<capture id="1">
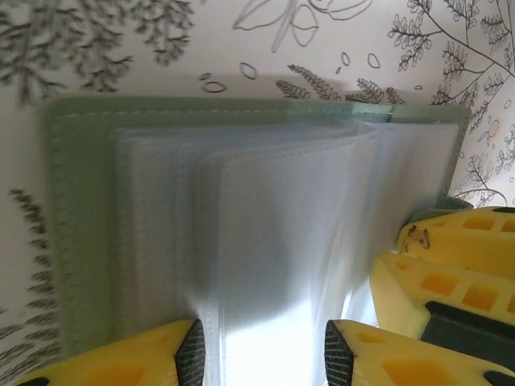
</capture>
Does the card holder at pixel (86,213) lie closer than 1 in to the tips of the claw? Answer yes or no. No
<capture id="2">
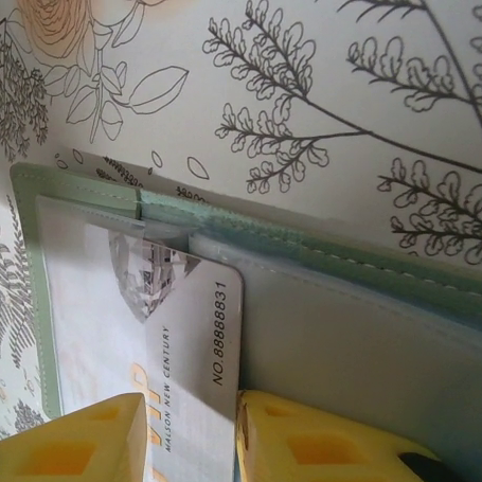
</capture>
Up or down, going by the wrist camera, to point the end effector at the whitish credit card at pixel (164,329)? Up.
